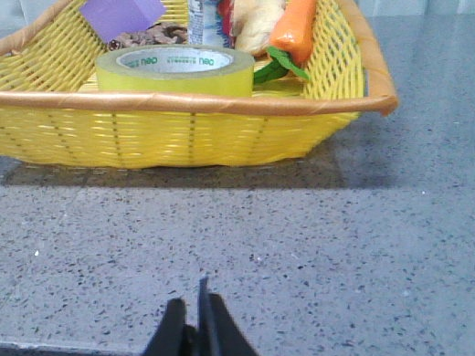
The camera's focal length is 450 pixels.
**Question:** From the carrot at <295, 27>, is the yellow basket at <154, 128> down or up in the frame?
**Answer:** down

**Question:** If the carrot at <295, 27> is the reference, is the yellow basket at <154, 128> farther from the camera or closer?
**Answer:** closer

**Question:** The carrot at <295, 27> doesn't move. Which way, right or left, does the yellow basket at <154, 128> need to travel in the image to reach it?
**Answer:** right

